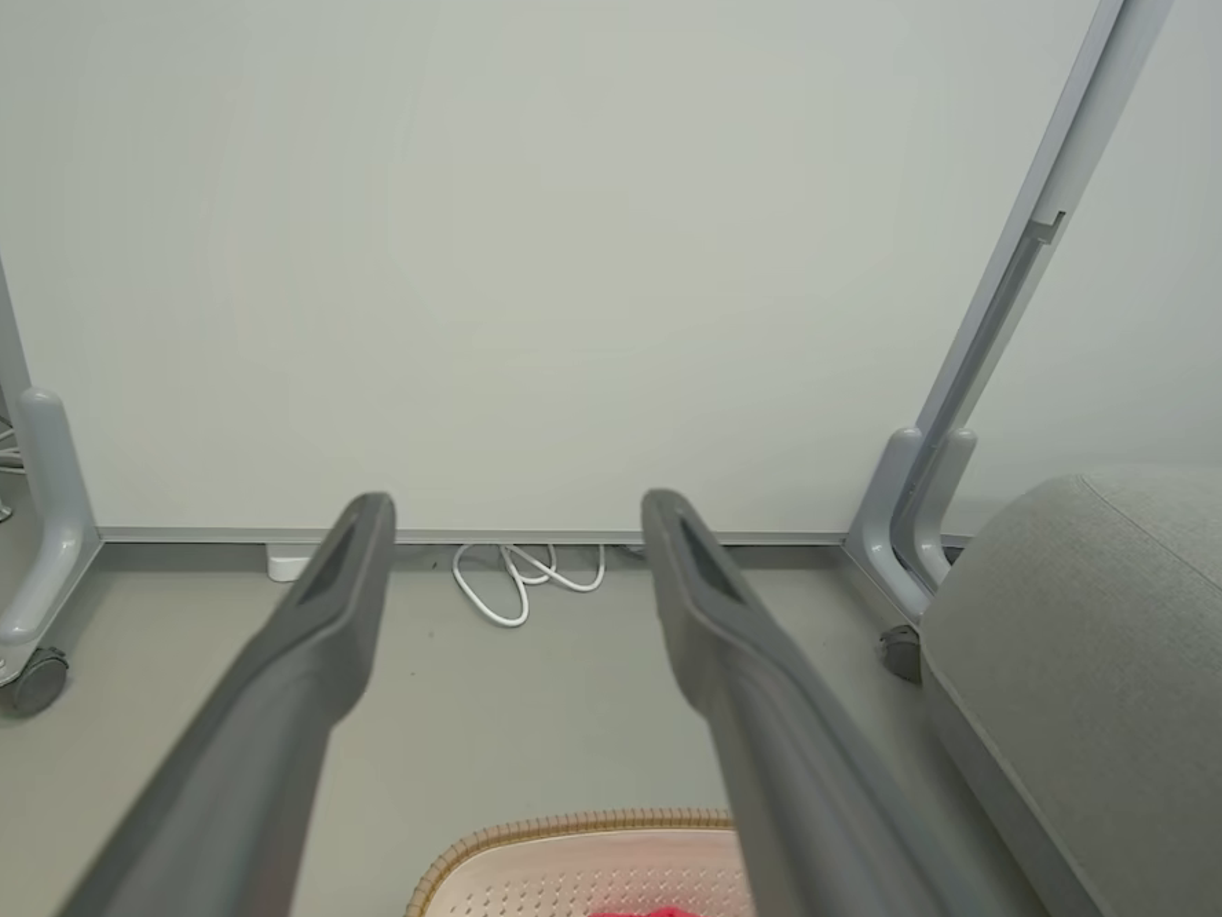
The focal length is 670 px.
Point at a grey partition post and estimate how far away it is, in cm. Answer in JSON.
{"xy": [892, 536], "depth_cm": 90.3}
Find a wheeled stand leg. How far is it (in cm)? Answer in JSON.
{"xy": [18, 671], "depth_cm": 57.9}
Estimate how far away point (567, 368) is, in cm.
70.2
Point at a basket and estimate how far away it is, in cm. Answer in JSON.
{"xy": [537, 873], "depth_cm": 43.4}
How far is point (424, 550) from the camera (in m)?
0.876
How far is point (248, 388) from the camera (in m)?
0.664
